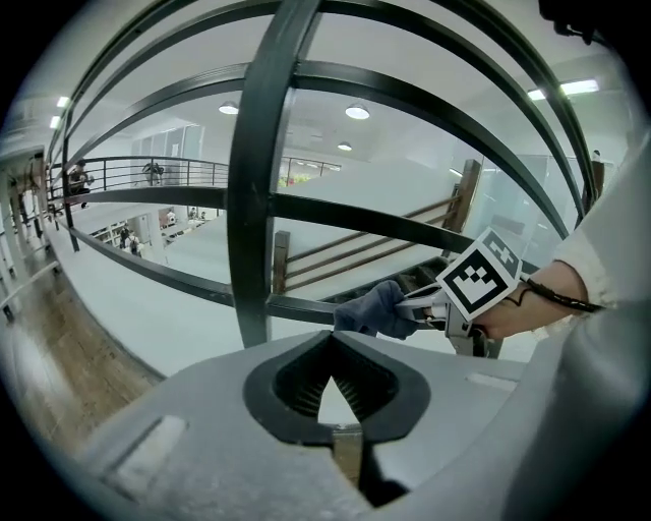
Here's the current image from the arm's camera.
Estimate the distance from the camera to the spot at pixel x=364, y=115.
[a] 2.5 metres
[b] 1.3 metres
[c] 0.7 metres
[d] 0.4 metres
a
Find the distance between the spot at pixel x=263, y=218 and the spot at pixel x=422, y=145.
[a] 1.9 metres
[b] 3.8 metres
b
Does the spot at pixel x=345, y=181 appear closer to the camera than the spot at pixel x=256, y=199 in this picture?
[a] No
[b] Yes
a
quick q: the spot at pixel x=422, y=145 farther from cam than the spot at pixel x=278, y=234?
[a] Yes
[b] No
a
